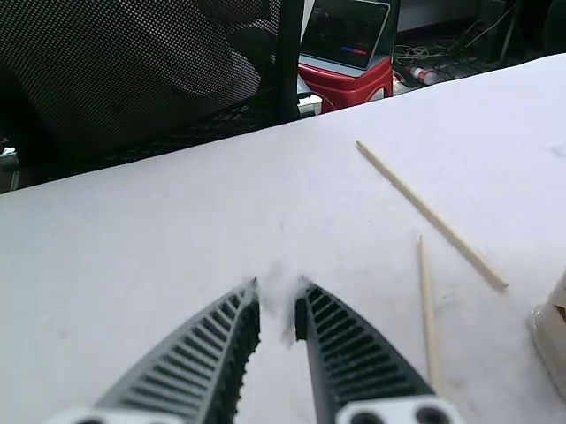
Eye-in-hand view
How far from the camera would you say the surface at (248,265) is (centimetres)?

29.6 centimetres.

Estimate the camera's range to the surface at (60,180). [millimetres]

390 millimetres.

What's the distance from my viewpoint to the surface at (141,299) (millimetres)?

280 millimetres.

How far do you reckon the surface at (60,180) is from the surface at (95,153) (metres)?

0.218 metres.

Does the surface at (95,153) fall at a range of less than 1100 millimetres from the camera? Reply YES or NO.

YES.

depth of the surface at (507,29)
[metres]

2.125 metres.

